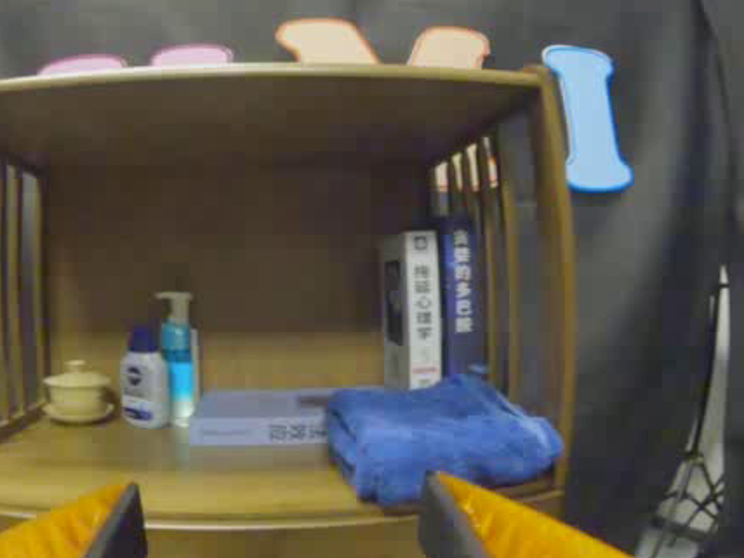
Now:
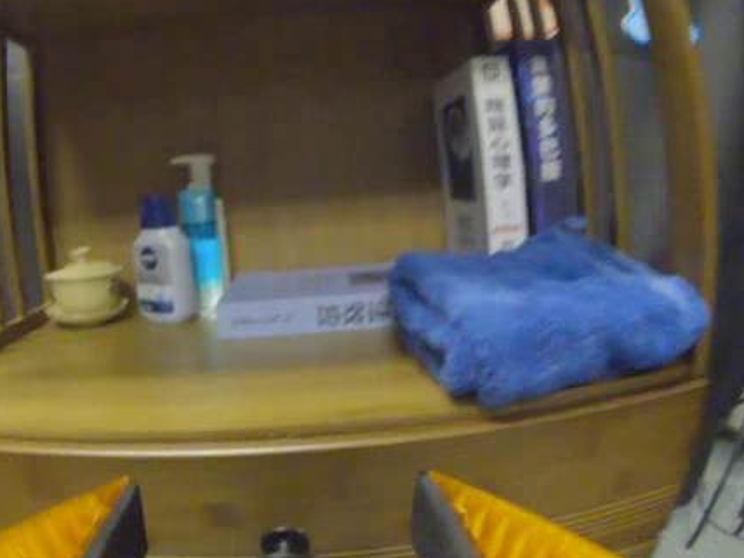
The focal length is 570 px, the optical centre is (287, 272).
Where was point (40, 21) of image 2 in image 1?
[50, 155]
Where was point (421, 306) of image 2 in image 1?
[344, 432]
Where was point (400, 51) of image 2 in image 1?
[354, 205]
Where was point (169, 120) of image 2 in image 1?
[154, 252]
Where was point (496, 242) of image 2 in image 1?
[416, 380]
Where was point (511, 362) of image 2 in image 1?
[400, 477]
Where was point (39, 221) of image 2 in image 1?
[40, 330]
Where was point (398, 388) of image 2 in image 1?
[323, 490]
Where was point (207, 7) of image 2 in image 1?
[196, 161]
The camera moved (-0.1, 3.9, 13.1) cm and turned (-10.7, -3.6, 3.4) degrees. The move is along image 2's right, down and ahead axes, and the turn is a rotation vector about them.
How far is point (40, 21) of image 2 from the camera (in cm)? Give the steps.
Match in image 1: (50, 155)
Lens distortion: too large to triangulate
Depth by eye ≈ 51.7 cm
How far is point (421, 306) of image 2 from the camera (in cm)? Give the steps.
Match in image 1: (344, 432)
Lens distortion: too large to triangulate
Depth by eye ≈ 36.2 cm
